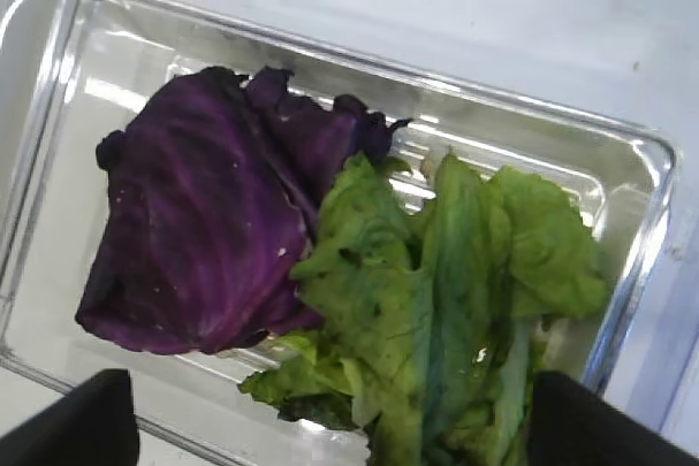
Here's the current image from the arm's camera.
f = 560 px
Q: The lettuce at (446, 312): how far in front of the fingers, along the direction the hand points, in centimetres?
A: about 6.0 centimetres
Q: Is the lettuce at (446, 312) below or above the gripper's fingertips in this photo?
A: above
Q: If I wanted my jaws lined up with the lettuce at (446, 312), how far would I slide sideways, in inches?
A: 1.4 inches right
